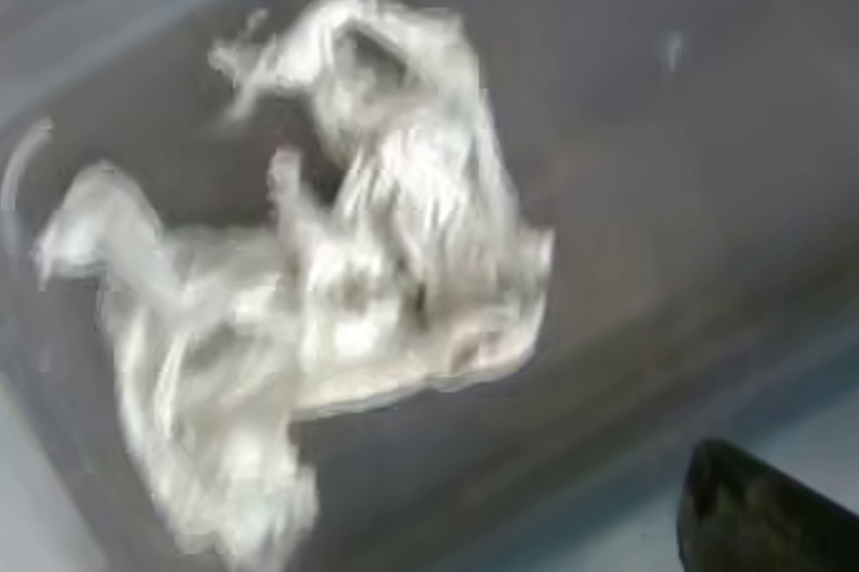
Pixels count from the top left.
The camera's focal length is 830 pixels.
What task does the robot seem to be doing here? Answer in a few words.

Picking up or dropping crumpled white material

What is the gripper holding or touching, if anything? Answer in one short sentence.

The visible dark gripper tip doesn't appear to be holding or touching anything.

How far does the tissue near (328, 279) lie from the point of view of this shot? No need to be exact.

21 cm

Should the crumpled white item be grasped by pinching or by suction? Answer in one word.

Pinching

